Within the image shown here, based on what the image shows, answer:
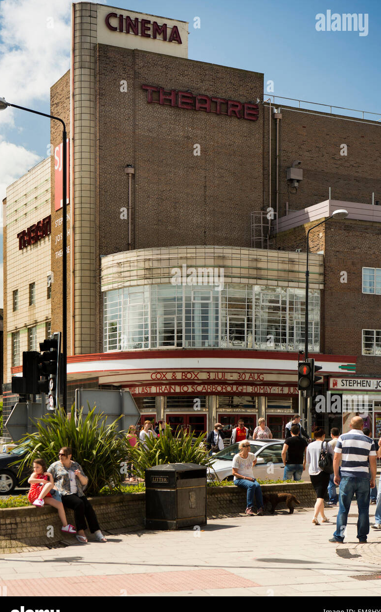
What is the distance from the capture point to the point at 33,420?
17.1 metres

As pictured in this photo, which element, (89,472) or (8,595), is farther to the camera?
(89,472)

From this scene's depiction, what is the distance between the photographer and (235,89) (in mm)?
44208

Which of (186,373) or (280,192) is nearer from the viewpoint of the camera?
(186,373)

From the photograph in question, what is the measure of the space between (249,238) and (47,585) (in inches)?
1446

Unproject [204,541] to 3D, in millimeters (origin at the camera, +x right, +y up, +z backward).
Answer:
(206, -3543, -12008)

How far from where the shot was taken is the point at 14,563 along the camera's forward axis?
395 inches

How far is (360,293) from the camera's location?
39111 millimetres

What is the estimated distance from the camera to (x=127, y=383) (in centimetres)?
3705

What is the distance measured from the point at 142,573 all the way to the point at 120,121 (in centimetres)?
3436

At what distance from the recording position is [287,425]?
21001 mm

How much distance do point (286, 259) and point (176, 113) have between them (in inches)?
425

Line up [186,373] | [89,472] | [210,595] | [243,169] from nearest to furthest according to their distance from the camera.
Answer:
[210,595] < [89,472] < [186,373] < [243,169]

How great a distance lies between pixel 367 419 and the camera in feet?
86.9

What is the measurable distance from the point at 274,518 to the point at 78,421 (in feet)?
14.5

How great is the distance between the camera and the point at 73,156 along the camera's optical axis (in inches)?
1593

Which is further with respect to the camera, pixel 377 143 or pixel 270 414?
pixel 377 143

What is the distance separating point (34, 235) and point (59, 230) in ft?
22.6

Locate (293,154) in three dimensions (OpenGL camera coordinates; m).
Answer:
(5.99, 8.81, -46.20)

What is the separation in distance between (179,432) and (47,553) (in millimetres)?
4887

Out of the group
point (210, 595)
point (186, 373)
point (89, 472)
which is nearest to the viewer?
point (210, 595)

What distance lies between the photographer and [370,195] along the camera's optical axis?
4858 centimetres

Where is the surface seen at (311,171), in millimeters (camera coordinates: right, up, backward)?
(7106, 7883, -46790)
